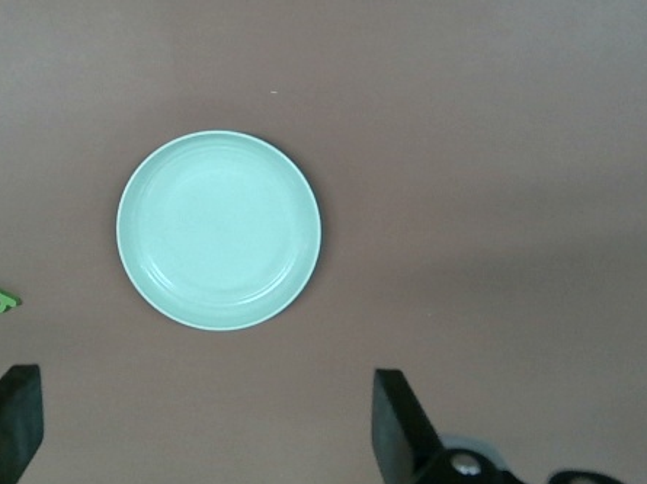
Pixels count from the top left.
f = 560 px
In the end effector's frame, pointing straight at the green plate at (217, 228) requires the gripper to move down.
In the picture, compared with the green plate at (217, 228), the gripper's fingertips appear lower.
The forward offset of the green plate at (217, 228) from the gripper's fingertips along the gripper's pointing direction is 40.2 centimetres.
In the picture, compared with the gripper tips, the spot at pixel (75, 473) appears lower.
